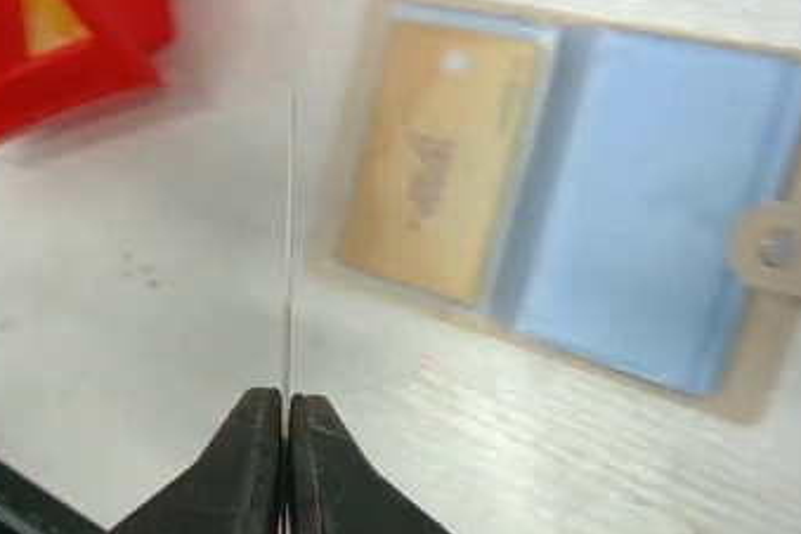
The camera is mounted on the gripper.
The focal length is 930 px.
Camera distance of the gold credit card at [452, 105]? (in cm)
about 31.0 centimetres
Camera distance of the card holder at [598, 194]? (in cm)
about 27.8 centimetres
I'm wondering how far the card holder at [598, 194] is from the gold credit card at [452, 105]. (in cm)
about 6.0 centimetres
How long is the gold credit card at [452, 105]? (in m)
about 0.087 metres
